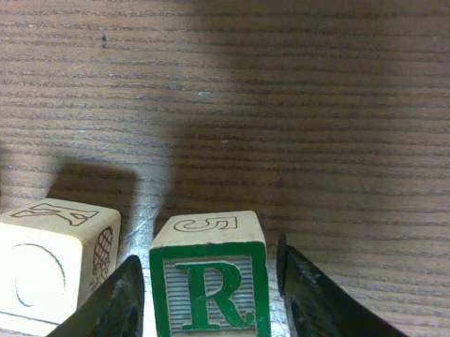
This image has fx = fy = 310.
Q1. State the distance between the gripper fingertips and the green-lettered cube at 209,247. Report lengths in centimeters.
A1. Close to 2.4 centimeters.

